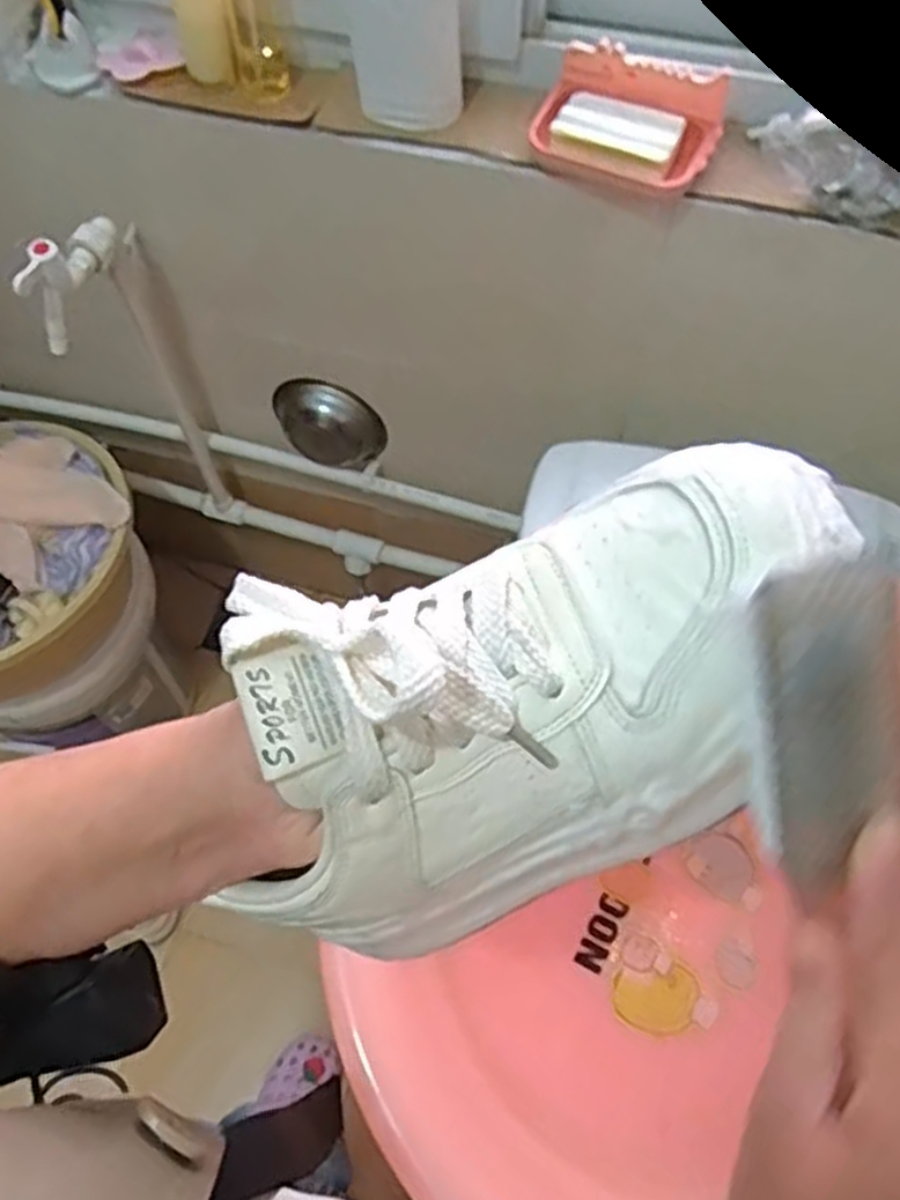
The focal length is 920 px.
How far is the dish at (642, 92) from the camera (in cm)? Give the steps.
Edges: (545, 98), (719, 142)
Real span ~ 14.0 cm
Span in pixels = sqrt((719 - 545)**2 + (142 - 98)**2) = 179 px
Depth = focal length * real span / span in pixels = 920 * 14.0 / 179 = 72.0 cm
